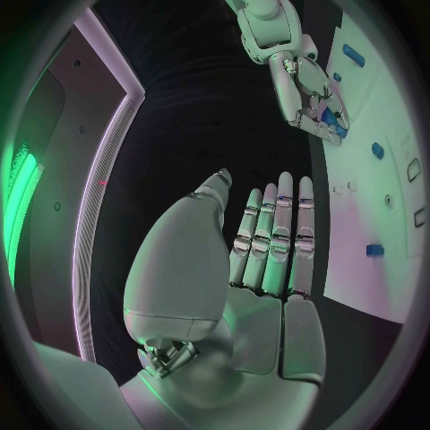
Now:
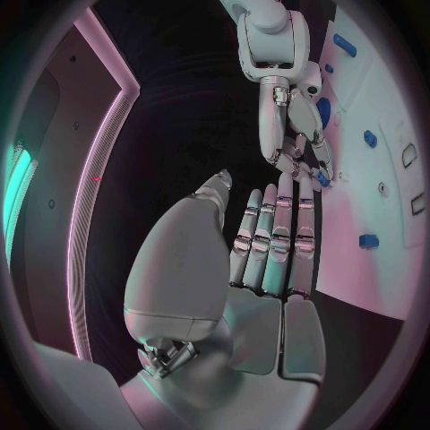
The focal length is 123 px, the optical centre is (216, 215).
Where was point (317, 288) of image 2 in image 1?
[325, 294]
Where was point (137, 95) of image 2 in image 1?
[142, 99]
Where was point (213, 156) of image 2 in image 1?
[220, 161]
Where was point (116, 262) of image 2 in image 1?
[123, 265]
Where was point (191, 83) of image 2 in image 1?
[196, 88]
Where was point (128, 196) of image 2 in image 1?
[134, 200]
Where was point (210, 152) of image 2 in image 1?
[217, 157]
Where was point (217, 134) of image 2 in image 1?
[223, 139]
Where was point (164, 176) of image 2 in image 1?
[171, 180]
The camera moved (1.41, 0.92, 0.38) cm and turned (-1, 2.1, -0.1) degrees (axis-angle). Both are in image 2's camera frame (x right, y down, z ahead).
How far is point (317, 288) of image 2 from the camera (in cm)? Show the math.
Same point in image 1: (325, 294)
Lens distortion: too large to triangulate
Depth ~ 16.2 cm
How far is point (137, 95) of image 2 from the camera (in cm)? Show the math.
Same point in image 1: (142, 99)
Lens distortion: too large to triangulate
Depth ~ 98.0 cm
